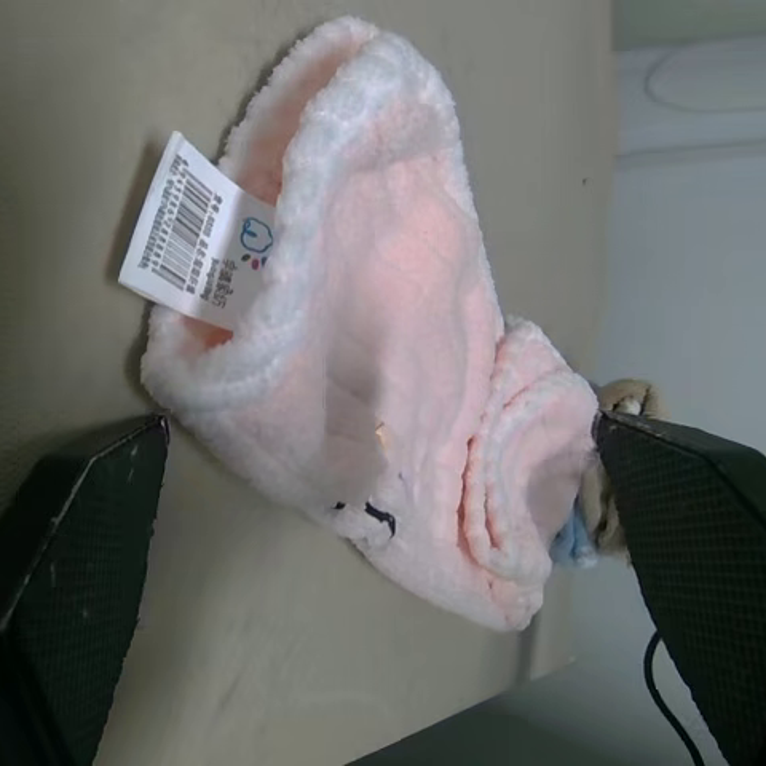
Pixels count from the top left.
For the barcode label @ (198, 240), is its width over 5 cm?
no
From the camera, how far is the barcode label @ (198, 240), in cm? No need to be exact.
~9 cm
